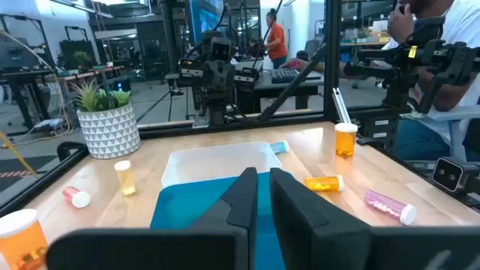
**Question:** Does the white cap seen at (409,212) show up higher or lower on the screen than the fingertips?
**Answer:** The white cap seen at (409,212) is lower in the image.

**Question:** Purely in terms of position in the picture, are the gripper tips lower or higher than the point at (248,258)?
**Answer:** In the picture, the gripper tips appear higher than the point at (248,258).

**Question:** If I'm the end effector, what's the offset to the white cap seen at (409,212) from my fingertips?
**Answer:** It's 211 mm to the right, 148 mm down and 170 mm forward.

